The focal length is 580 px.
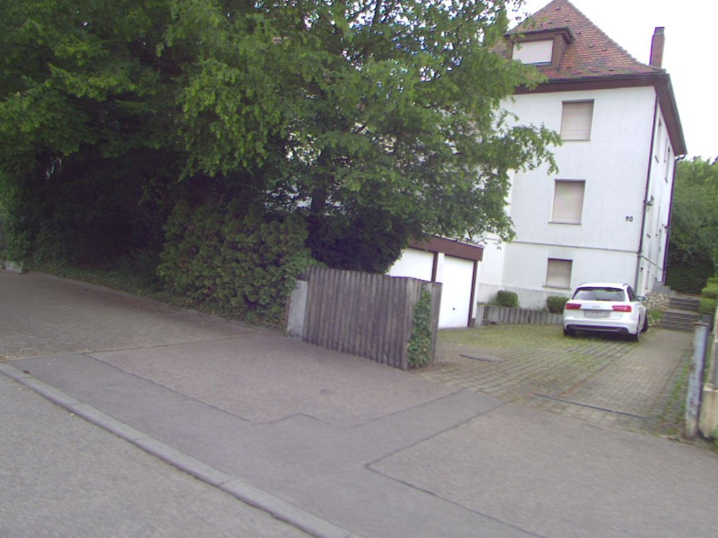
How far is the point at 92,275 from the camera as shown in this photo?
12.2 metres

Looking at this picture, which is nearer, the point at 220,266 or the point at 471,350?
the point at 220,266

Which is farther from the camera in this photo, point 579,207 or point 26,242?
point 579,207

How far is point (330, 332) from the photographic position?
8.66m

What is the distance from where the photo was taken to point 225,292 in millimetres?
9735

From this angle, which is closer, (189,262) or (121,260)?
(189,262)

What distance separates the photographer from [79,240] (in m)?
14.0

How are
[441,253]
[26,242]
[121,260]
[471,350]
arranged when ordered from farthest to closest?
[441,253] > [121,260] > [26,242] > [471,350]

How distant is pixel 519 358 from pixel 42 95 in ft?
29.2

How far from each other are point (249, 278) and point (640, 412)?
5.98m

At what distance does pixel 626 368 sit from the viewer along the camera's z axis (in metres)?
10.5

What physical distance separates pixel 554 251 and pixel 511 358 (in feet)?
38.4

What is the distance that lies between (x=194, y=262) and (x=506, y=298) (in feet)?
44.8

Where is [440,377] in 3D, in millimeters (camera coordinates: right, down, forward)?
(1118, 1417, 7883)

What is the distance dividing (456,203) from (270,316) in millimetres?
3840

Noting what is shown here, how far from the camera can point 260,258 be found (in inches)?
372

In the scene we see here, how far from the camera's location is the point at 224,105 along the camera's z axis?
8084mm

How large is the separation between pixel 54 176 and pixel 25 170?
1.48 m

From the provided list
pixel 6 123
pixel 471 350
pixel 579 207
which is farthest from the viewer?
pixel 579 207

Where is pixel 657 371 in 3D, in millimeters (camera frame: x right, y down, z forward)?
(5438, 1794, 10361)

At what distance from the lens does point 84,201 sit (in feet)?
49.4

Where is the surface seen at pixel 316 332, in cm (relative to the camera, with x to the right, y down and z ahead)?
(-63, 93, 882)

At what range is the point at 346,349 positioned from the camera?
8.43 meters
